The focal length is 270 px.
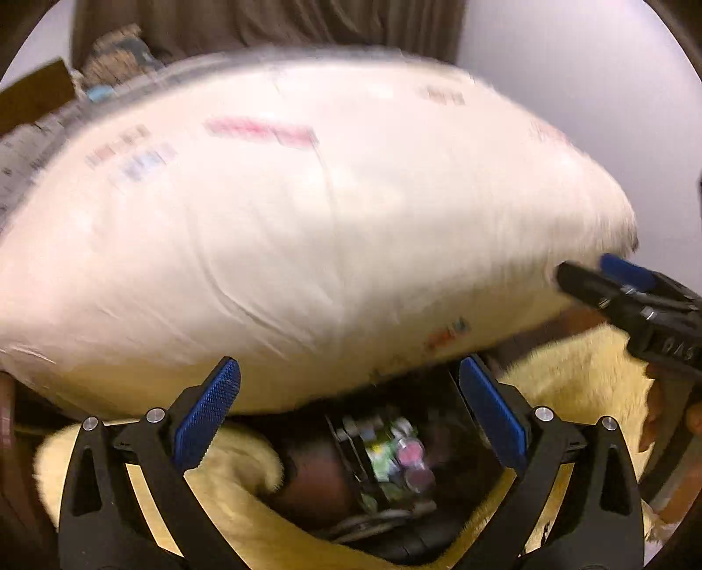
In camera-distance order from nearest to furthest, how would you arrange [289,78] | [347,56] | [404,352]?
[404,352]
[289,78]
[347,56]

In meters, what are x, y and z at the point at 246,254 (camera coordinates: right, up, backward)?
(-0.063, 0.017, -0.155)

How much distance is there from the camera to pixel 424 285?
0.611ft

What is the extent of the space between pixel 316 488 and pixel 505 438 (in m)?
0.486

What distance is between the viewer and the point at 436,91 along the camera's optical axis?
41.3cm

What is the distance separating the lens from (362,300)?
17.6cm

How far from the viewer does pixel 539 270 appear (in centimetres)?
22.5

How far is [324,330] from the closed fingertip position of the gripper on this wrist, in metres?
0.050

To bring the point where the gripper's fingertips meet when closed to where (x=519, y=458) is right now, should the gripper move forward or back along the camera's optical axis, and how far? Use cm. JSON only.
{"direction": "back", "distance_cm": 7.7}

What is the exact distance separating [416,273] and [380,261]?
0.092ft

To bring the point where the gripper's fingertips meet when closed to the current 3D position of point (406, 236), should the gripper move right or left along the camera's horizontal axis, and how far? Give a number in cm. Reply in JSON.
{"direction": "right", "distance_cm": 3.8}

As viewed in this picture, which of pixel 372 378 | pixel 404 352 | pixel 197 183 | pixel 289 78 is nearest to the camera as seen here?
pixel 197 183

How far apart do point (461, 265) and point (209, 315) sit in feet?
0.583

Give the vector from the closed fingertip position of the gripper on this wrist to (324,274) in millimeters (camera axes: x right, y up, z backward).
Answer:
(-16, 39, -36)

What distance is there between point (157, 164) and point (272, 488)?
47.0cm

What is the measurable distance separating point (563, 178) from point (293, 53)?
3.034ft

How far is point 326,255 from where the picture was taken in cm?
16.6

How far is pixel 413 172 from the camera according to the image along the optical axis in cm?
20.1

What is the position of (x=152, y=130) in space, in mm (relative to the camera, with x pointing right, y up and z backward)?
(-293, 226, -270)

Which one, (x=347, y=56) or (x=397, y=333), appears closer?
(x=397, y=333)

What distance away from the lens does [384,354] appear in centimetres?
23.7

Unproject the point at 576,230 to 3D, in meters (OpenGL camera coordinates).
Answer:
(0.253, 0.058, -0.220)

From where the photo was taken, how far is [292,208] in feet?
0.554

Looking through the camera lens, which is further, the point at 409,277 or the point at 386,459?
the point at 386,459

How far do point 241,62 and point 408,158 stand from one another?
0.805 m

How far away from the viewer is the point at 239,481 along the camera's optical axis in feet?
0.809

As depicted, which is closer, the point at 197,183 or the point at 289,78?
the point at 197,183
